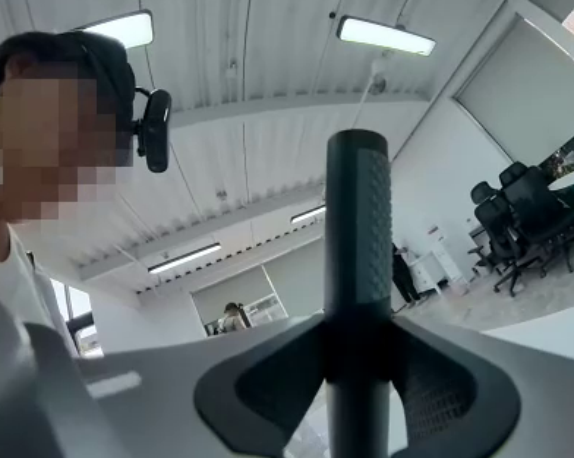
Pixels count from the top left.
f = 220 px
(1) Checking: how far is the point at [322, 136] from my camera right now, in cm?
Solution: 273.6cm.
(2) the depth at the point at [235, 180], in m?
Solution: 2.878m.
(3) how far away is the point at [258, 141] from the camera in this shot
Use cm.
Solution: 241.5cm.
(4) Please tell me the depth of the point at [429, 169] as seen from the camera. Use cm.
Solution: 299.6cm.
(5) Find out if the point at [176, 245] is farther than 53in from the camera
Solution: Yes.
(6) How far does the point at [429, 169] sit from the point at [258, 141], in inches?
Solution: 107.0in.
